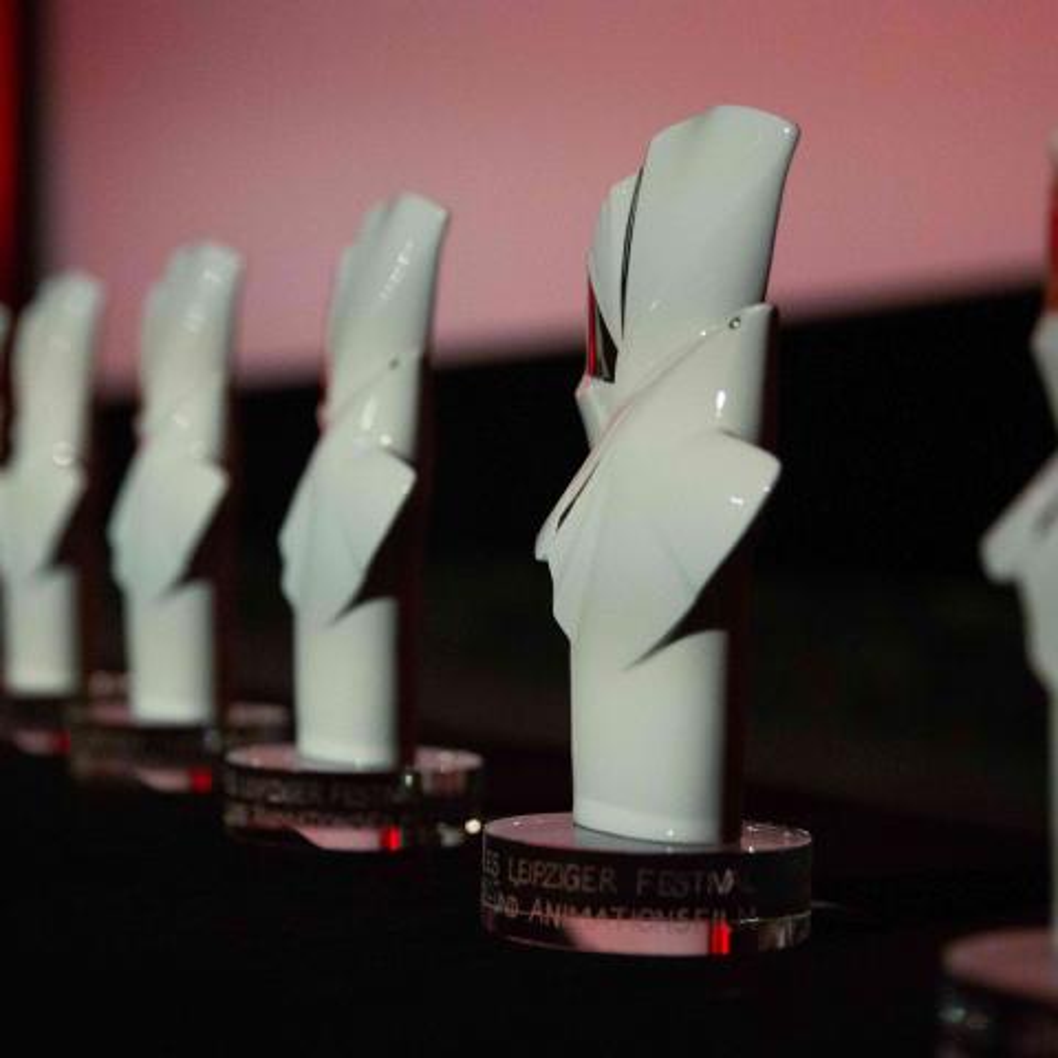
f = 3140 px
**Question:** Looking at this picture, how long is the transparent glass stand @ <644, 889>?
**Answer:** 10.7 cm.

**Question:** Tell me the distance from the viewpoint to the white porcelain trophy @ <662, 576>.
**Answer:** 107.2 cm.

**Question:** Tell me the actual length of the white porcelain trophy @ <662, 576>.
**Answer:** 28.7 cm.

